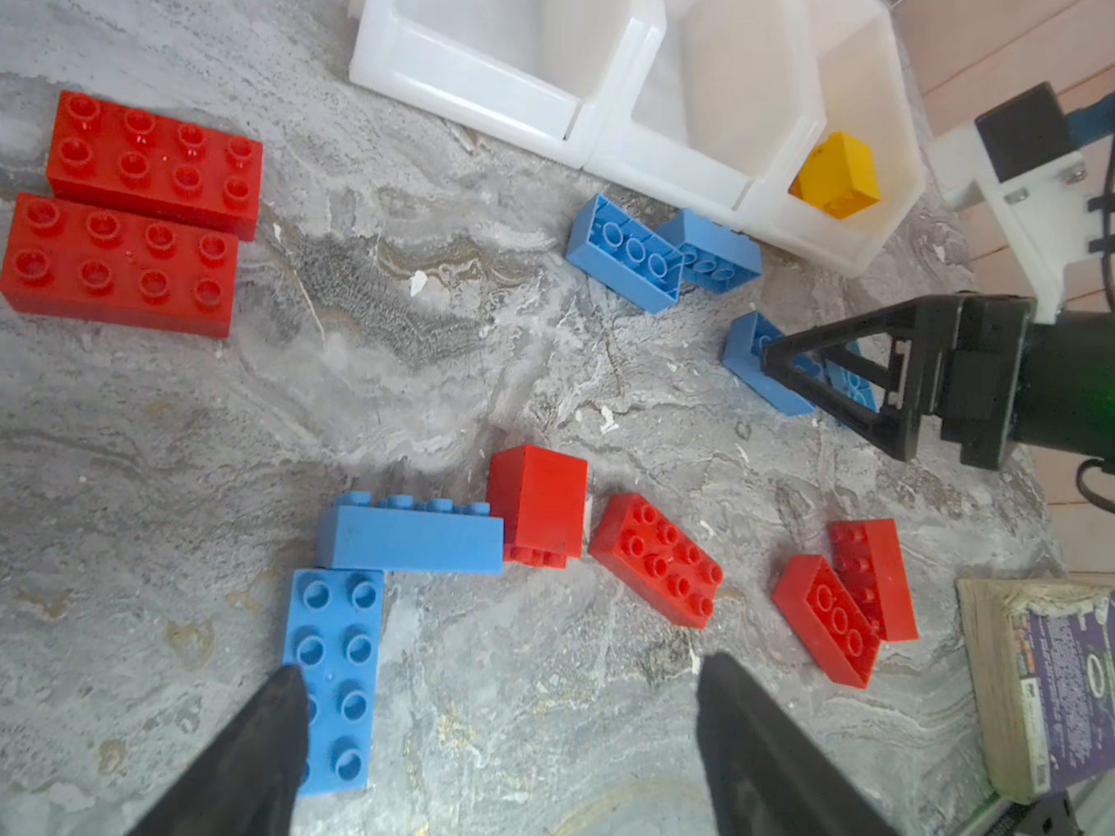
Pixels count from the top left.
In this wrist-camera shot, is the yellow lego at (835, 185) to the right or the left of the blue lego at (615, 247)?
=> right
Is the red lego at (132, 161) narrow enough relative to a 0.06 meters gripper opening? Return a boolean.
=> true
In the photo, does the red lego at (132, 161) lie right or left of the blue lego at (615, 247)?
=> left
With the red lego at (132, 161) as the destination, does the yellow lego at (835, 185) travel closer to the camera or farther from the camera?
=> closer
